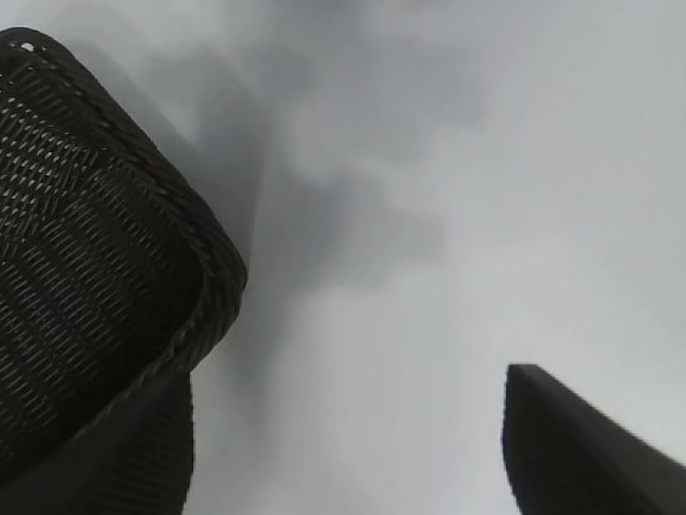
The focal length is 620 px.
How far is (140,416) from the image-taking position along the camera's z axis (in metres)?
0.099

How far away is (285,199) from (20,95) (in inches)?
5.81

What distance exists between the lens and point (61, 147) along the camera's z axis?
35.7cm

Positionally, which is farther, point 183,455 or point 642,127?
point 642,127

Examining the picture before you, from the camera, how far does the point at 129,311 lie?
35.3 cm

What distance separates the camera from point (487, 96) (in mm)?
334

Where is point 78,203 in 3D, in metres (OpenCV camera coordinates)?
(-0.158, -0.032, 0.374)

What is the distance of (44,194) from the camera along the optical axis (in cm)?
36.7

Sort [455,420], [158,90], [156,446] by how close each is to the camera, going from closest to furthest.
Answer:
[156,446] < [455,420] < [158,90]

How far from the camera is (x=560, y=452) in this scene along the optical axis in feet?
0.306

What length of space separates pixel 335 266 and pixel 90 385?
153mm

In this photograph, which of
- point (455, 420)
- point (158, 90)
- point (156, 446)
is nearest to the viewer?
point (156, 446)

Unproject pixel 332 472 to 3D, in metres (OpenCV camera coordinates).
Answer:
(-0.005, 0.109, 0.319)

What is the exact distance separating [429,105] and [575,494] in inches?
10.95

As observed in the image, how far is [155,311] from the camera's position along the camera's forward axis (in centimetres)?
35.0

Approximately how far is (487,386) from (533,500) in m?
0.208

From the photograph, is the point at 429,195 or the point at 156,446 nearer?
the point at 156,446

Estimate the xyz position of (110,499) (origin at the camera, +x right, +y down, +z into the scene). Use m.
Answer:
(-0.032, 0.033, 0.087)

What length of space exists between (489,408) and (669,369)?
0.083m

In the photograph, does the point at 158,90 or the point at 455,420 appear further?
the point at 158,90

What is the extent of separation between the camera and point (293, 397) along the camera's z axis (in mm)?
330

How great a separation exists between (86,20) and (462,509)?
1.209ft

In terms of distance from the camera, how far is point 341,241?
0.339 metres
